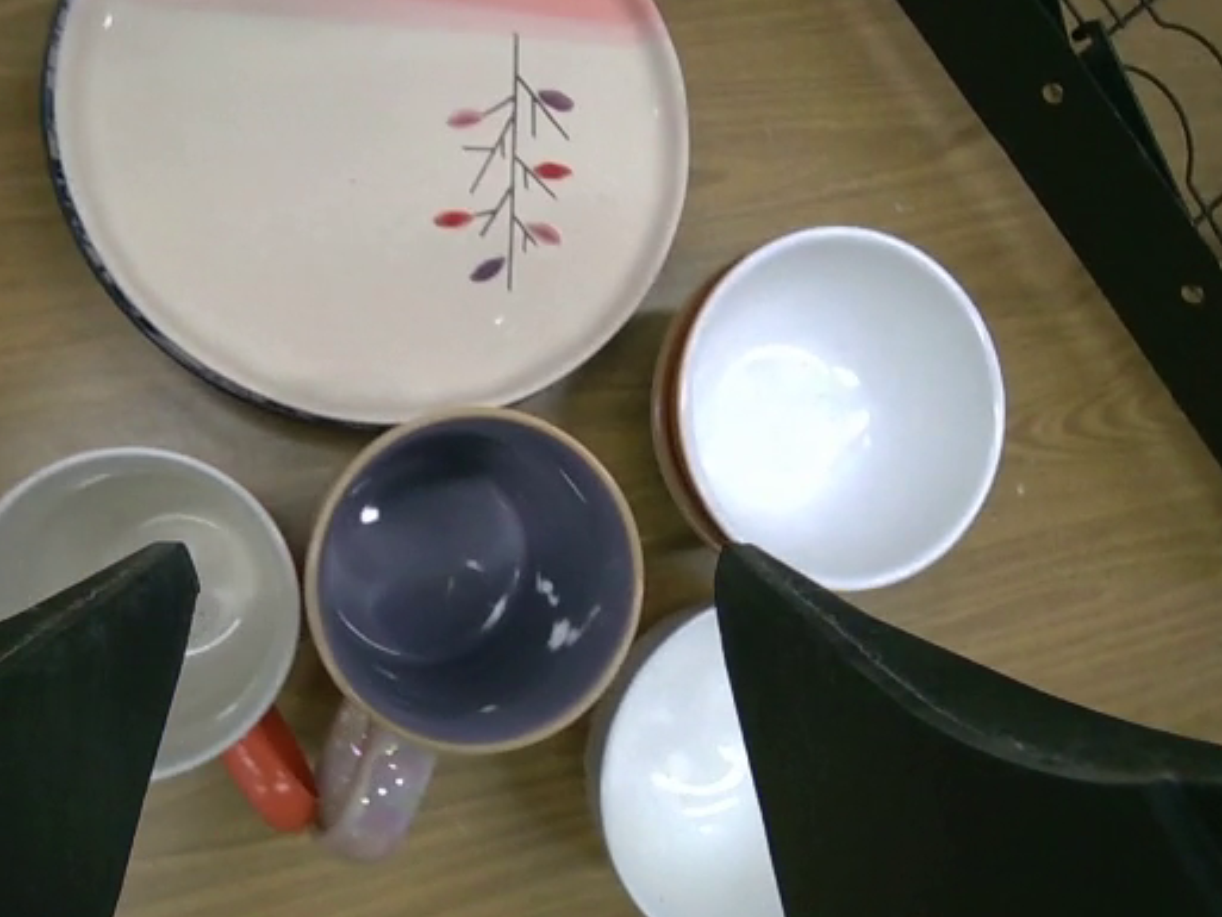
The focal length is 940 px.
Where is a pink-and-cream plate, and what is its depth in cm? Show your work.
Location: (368, 103)
Opposite edges: (48, 144), (687, 144)
Span in the image = 687 - 48 = 639 px
Actual span ≈ 21.0 cm
Distance from the camera = focal length · actual span / span in the image = 940 · 21.0 / 639 = 30.9 cm
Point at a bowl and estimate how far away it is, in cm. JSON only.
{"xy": [837, 406], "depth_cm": 33.5}
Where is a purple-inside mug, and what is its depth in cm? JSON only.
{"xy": [472, 565], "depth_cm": 34.3}
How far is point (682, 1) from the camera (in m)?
0.39
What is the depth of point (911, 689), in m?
0.09
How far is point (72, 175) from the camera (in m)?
0.28
